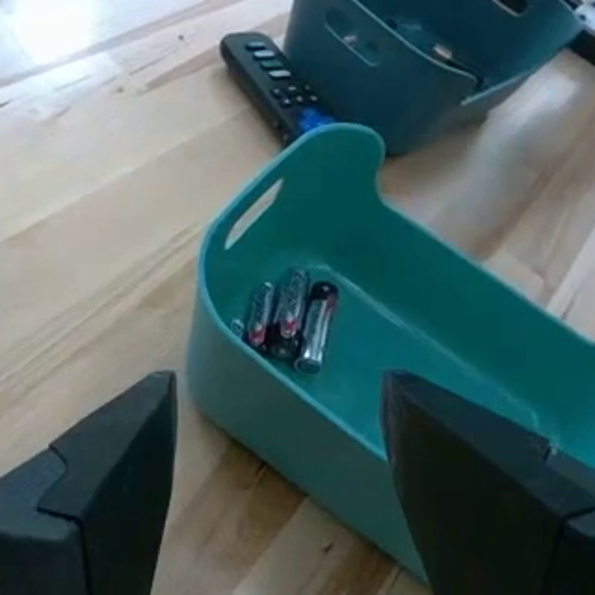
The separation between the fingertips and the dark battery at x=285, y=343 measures seventeen centimetres.
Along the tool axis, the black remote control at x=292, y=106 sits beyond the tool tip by thirty centimetres.
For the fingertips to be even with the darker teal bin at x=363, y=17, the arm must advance twenty-nine centimetres.
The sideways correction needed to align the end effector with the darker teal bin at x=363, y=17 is seven centimetres to the right.
